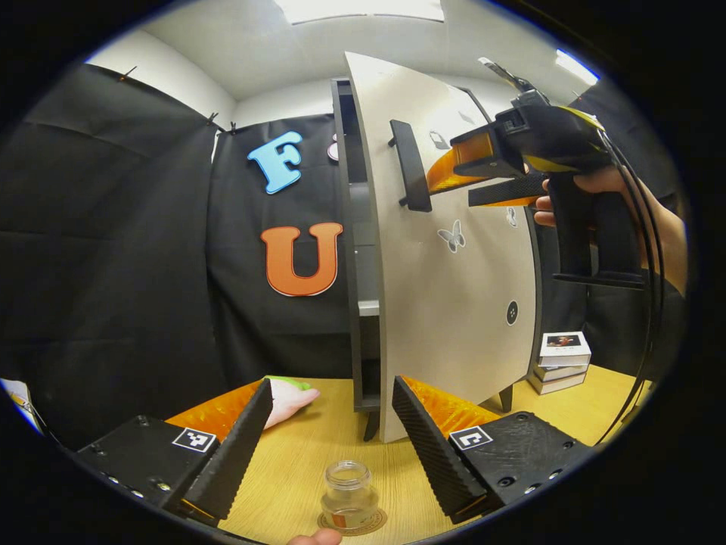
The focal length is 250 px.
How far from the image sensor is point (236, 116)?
4.862ft

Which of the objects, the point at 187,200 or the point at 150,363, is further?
the point at 187,200

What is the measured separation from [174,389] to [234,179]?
1.051 meters

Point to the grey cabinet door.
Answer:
(453, 303)

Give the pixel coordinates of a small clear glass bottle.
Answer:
(349, 493)

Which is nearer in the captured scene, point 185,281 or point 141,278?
point 141,278

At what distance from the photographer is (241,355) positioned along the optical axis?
0.864 m

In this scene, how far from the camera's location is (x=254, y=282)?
86.9 centimetres

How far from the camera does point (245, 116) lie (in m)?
1.472

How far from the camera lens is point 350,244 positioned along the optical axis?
0.416 m

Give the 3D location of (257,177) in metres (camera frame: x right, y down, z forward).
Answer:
(-0.461, -0.488, 0.931)

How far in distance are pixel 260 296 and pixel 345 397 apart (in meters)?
0.526

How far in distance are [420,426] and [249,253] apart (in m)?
0.937

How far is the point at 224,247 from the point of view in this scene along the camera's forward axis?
2.859 feet

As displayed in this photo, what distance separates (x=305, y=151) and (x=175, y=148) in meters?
0.594

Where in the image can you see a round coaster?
(372, 524)

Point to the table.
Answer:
[302,469]

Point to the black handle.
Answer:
(411,166)

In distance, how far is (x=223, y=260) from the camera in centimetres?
86.6

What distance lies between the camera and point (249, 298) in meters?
0.865

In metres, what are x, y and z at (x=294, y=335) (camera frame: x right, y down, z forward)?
(-0.253, 0.271, 0.854)

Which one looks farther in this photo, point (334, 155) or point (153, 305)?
point (334, 155)
